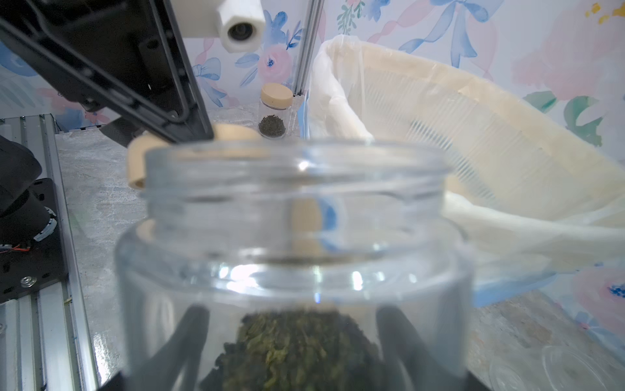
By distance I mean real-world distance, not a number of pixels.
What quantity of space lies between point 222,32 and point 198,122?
9.3 cm

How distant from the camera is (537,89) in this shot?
0.42m

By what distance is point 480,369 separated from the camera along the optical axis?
0.35 meters

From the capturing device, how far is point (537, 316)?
0.45 metres

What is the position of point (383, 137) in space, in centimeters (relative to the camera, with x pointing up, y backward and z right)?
(8.6, -34.3, 13.3)

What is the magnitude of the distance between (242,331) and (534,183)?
0.36 m

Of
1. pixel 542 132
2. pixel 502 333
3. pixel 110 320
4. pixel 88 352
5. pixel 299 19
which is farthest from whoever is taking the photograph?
pixel 299 19

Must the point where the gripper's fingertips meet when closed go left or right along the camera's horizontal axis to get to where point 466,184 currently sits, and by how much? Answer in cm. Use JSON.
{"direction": "right", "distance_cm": 22.9}

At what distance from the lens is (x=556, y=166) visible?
0.704 feet

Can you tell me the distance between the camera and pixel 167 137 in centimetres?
10.4

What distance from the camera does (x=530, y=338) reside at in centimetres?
40.9

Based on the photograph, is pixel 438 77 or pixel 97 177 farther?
pixel 97 177

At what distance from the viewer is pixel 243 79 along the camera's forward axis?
0.73m

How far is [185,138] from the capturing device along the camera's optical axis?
107mm

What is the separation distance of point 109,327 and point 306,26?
0.88 m

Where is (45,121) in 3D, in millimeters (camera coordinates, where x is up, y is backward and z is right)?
(153, -484, -562)

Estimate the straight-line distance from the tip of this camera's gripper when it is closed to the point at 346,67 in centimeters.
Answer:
26.3

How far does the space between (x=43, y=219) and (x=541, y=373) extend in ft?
2.74

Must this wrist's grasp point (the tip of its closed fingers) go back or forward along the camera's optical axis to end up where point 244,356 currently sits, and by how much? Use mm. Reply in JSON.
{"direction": "back", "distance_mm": 25}

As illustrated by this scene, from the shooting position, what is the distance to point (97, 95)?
3.68 inches

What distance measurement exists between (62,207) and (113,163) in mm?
116

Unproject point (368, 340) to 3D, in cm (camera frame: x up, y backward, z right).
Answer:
(-17.3, -28.1, 9.0)

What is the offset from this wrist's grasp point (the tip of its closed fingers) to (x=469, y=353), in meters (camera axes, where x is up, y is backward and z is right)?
(-0.194, -0.268, 0.284)

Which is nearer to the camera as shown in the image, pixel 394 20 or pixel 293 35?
pixel 394 20

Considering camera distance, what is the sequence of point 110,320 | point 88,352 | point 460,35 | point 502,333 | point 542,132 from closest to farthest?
point 542,132 < point 88,352 < point 110,320 < point 502,333 < point 460,35

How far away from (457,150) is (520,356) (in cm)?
36.6

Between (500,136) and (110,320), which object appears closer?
(500,136)
